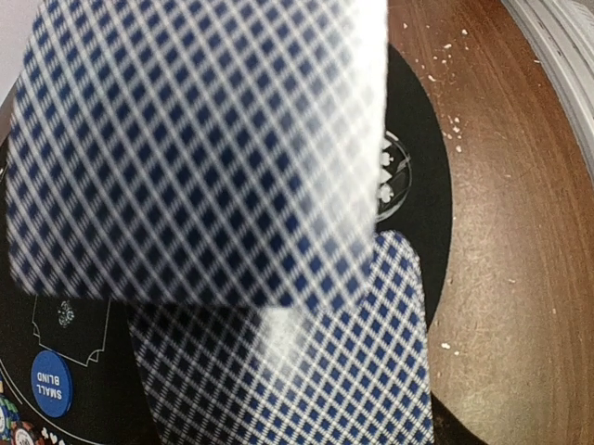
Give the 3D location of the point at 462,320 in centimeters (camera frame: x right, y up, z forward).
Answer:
(7.9, -4.5, 14.0)

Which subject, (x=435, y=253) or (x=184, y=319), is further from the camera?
(x=435, y=253)

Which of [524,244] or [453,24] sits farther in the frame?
[453,24]

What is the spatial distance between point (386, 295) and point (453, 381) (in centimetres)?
10.7

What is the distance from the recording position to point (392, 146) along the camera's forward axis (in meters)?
0.169

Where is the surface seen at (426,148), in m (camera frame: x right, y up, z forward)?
(0.072, 0.049, 0.172)

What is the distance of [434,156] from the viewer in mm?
169

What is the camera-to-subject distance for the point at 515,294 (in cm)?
13.9

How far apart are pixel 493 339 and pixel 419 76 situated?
6.97 inches

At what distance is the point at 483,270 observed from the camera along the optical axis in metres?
0.147

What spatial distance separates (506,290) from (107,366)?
0.768 ft

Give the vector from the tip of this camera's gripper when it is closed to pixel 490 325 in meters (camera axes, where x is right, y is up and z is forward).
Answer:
(0.094, 0.005, 0.044)

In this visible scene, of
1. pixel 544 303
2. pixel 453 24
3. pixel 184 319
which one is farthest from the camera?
pixel 453 24

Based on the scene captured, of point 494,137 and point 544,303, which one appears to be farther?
point 494,137

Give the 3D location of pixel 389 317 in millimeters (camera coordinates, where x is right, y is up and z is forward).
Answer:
(18, -18, 62)

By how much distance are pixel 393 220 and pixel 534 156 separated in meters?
0.112

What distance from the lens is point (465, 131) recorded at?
175mm

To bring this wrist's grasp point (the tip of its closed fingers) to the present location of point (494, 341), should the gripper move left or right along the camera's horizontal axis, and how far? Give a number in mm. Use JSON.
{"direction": "right", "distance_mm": 96}

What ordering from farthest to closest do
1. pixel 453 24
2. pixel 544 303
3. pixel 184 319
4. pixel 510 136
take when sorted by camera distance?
pixel 453 24, pixel 510 136, pixel 544 303, pixel 184 319

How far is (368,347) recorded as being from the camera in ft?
0.199

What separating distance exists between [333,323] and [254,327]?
0.051 ft

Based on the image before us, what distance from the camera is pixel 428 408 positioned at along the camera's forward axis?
62 mm

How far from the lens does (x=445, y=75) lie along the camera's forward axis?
19.2cm

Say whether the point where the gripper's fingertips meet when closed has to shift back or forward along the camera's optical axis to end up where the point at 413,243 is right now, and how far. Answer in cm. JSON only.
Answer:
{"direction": "forward", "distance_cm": 6.1}

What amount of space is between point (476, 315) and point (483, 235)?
44 mm

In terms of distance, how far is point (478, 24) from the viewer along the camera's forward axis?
0.210 m

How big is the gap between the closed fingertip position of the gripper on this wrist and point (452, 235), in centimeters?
11.1
